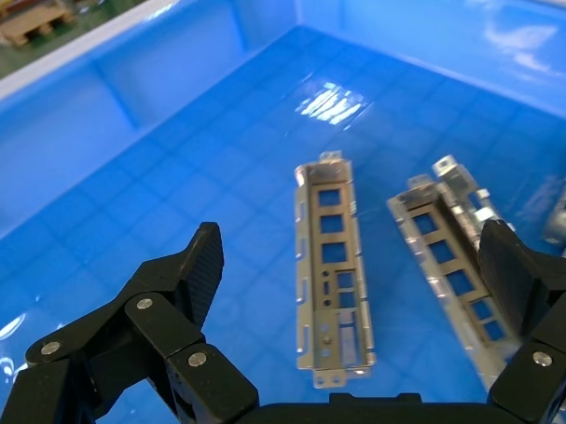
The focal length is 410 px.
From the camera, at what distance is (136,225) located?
28.0 cm

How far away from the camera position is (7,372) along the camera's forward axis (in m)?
0.231

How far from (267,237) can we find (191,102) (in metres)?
0.157

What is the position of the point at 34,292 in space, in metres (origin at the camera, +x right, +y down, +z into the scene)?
(-0.148, 0.048, 0.260)

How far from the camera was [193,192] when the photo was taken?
29.0 centimetres

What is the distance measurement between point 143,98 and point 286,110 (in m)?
0.109

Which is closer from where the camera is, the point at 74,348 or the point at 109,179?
the point at 74,348

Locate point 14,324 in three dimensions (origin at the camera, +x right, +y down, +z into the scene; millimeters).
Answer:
(-153, 65, 249)

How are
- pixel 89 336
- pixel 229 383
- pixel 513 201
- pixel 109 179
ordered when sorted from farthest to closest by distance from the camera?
pixel 109 179, pixel 513 201, pixel 89 336, pixel 229 383

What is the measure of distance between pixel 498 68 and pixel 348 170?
0.154m

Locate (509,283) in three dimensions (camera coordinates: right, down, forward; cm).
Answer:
(7.5, 2.4, 12.6)

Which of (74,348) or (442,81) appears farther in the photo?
(442,81)

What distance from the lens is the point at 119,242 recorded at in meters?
0.273

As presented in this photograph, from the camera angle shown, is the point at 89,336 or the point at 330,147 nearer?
the point at 89,336

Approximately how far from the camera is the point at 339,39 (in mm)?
382

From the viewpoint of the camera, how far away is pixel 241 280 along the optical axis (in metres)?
0.243

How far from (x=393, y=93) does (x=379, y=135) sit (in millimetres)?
51

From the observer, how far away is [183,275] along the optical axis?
123 mm

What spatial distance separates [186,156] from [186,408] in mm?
246

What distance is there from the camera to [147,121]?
1.090 feet

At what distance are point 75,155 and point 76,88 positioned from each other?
0.156ft

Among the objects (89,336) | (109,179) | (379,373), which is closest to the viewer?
(89,336)

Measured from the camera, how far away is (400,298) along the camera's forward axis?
0.724 feet
